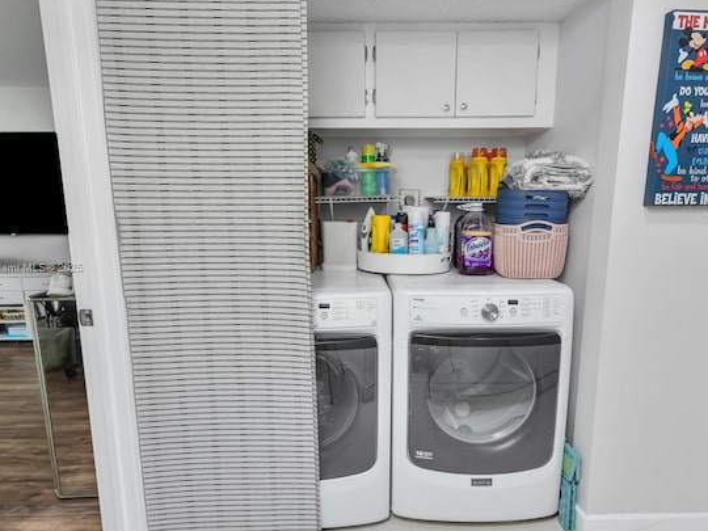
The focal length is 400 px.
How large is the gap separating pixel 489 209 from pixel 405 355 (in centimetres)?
97

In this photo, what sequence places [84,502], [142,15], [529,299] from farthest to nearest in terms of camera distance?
[84,502], [529,299], [142,15]

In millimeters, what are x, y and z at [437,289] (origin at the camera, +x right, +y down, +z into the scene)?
(293, 84, 1435)

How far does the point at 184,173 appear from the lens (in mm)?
1193

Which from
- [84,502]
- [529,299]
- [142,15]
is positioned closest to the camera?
[142,15]

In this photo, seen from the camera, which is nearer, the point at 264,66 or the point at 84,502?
the point at 264,66

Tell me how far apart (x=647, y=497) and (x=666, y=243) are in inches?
37.1

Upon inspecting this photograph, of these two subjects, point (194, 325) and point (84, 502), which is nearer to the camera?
point (194, 325)

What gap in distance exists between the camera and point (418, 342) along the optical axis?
56.4 inches

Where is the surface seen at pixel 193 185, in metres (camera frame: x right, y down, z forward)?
(-0.49, -0.24, 1.20)

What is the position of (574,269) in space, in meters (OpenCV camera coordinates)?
(0.85, 0.02, 1.58)

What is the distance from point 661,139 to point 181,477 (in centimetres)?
191

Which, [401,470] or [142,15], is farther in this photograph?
[401,470]

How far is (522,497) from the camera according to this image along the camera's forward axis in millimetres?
1545

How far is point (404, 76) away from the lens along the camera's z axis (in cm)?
167

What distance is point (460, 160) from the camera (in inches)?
74.8

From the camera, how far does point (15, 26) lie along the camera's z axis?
2176 mm

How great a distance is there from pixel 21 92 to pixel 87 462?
3.29 metres

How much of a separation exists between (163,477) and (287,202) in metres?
1.04

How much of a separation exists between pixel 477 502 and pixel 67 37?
2034 millimetres

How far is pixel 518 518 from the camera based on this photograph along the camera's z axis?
1.56 m

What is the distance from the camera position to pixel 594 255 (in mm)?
1439

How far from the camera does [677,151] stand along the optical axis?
1.29 m
